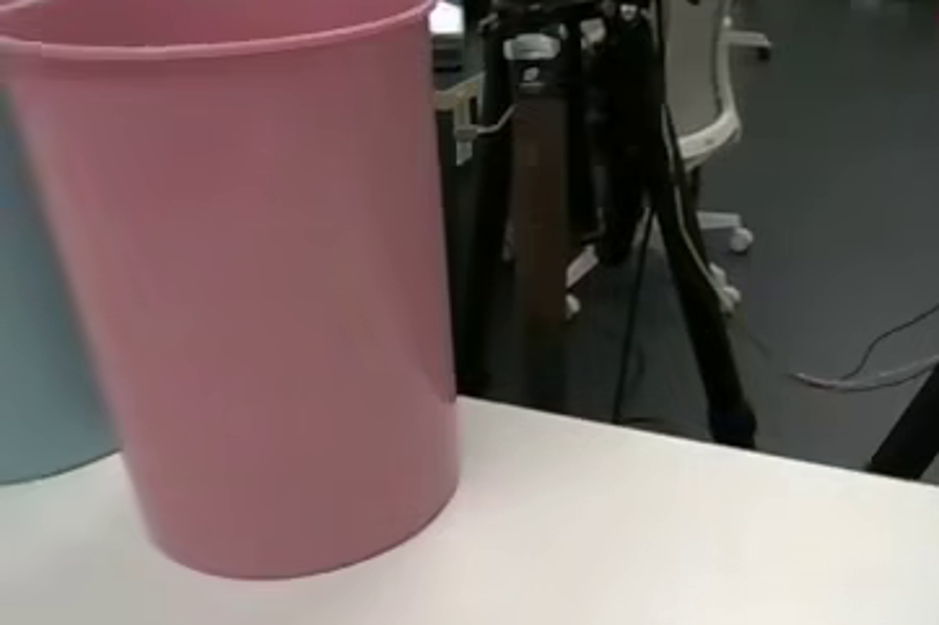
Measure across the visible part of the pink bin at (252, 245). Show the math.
True span ≈ 14.1 cm
Edge pixels: (73, 286), (446, 265)
Span in pixels = √((446 - 73)² + (286 - 265)²) = 374 px
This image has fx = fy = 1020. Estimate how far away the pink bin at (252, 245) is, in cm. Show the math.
Depth = focal length · true span / span in pixels = 1020 · 14.1 / 374 = 38.5 cm
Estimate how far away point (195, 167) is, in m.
0.333
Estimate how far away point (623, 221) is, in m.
1.036
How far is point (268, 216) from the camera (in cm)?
35.0
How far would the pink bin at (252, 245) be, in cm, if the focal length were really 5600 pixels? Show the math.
Depth = focal length · true span / span in pixels = 5600 · 14.1 / 374 = 211.1 cm
